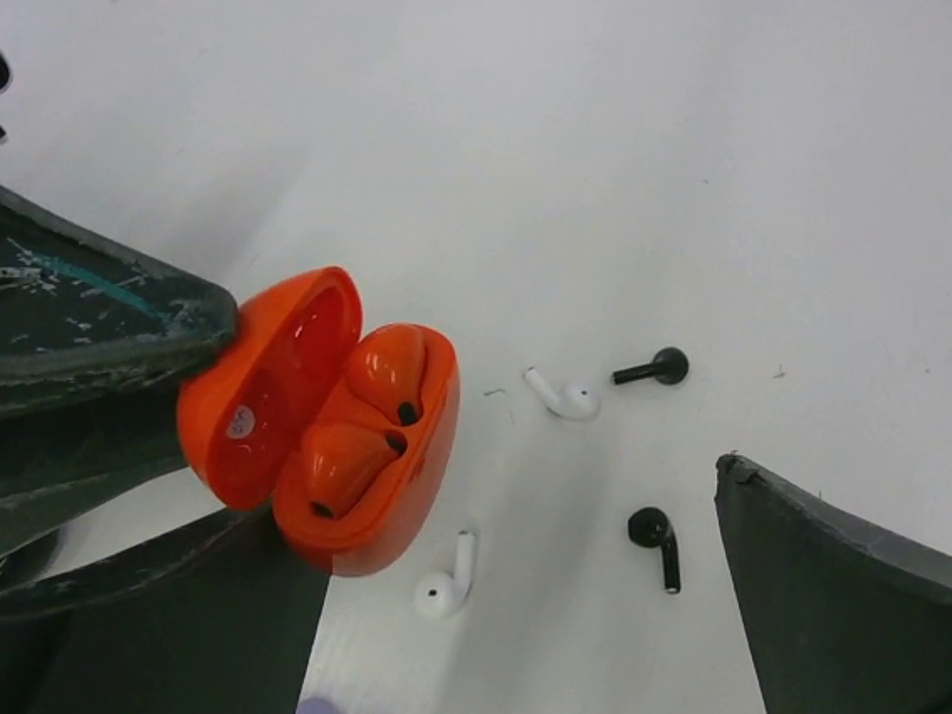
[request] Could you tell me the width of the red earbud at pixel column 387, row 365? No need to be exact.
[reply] 13 mm.
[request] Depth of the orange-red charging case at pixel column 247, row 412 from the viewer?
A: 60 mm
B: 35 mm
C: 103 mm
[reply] C
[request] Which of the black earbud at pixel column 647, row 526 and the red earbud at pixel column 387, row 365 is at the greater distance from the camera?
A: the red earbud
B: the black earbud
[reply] B
